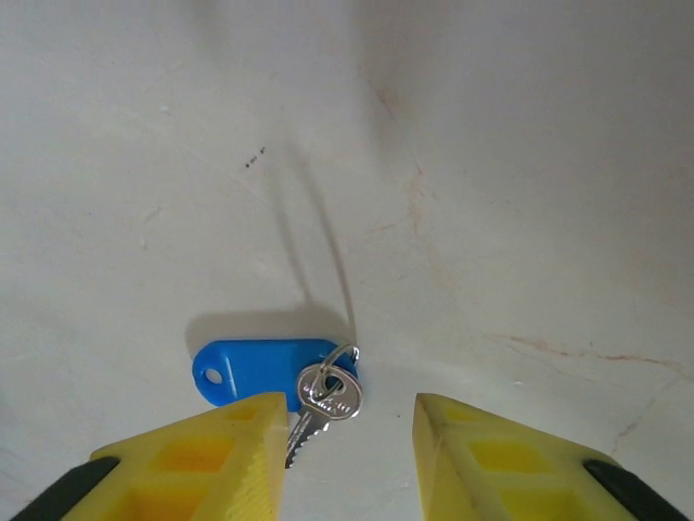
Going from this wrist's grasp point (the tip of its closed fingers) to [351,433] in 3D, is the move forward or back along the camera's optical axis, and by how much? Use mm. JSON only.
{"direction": "forward", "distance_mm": 26}

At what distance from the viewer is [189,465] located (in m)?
0.073

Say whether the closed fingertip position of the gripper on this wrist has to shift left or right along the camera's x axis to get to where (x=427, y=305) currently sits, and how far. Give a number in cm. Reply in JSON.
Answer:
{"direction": "right", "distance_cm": 1.9}

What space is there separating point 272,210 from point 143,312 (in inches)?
2.06

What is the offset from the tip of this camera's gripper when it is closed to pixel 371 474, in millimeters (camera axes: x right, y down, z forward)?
(6, 29, 30)

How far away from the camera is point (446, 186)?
9.3cm

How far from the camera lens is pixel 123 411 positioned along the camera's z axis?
0.452 feet

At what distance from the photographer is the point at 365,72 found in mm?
90

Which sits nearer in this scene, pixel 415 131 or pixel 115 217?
pixel 415 131

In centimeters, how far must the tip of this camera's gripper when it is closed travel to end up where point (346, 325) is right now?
2.3

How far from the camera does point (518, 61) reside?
0.083m

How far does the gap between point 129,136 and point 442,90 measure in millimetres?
77

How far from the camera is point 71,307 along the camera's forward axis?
0.421 feet

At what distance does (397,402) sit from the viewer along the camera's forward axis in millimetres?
114

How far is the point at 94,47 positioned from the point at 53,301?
0.247 feet

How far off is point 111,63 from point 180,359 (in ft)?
0.265

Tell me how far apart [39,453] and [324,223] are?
5.62 inches

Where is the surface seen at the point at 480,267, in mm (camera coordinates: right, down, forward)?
(31, 2, 97)

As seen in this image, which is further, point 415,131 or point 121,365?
point 121,365

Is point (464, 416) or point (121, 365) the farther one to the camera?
point (121, 365)

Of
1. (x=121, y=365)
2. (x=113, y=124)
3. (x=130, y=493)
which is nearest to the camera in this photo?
(x=130, y=493)

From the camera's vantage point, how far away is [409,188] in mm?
95

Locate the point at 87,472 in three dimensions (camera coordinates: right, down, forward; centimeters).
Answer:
(-3.7, 3.0, 6.0)

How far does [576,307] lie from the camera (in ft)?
0.313

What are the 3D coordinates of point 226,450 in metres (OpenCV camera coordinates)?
(-0.020, 0.031, 0.070)

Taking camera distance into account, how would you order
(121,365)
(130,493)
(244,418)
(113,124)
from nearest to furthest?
(130,493), (244,418), (113,124), (121,365)

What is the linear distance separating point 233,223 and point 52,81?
58 millimetres
